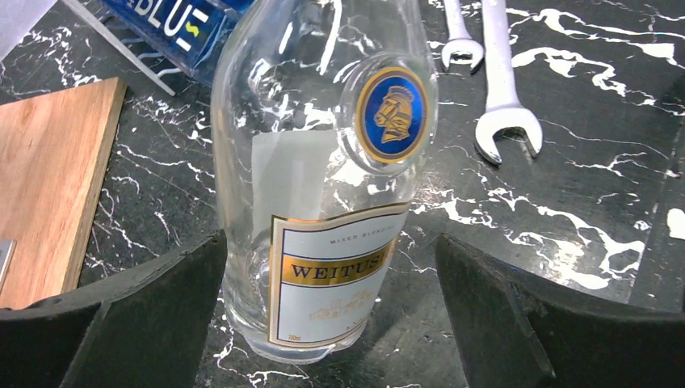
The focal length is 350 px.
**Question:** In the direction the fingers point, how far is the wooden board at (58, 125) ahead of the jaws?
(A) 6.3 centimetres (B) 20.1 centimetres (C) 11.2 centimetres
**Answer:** (B)

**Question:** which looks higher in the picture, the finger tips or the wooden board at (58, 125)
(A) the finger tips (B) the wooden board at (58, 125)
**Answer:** (B)

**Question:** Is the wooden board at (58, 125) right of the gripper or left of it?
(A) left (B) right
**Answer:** (A)

